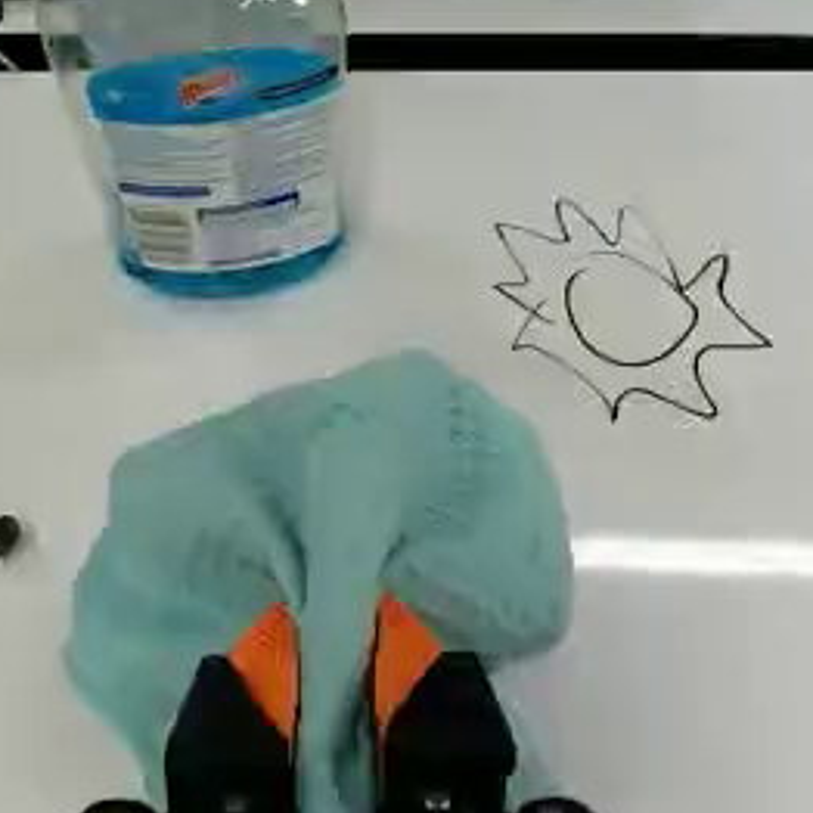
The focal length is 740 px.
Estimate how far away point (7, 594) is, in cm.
29.4
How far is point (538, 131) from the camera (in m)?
0.41
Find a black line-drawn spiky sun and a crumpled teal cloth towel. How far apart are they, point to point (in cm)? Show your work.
Black line-drawn spiky sun: at (628, 308), depth ≈ 35.6 cm
Crumpled teal cloth towel: at (330, 479), depth ≈ 15.6 cm
Gap in the image plane ≈ 17.0 cm
Depth gap = 35.6 - 15.6 = 20.0 cm
Distance = sqrt(gap in the image plane^2 + depth gap^2) = sqrt(17.0^2 + 20.0^2) = 26.2 cm
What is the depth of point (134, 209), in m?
0.31
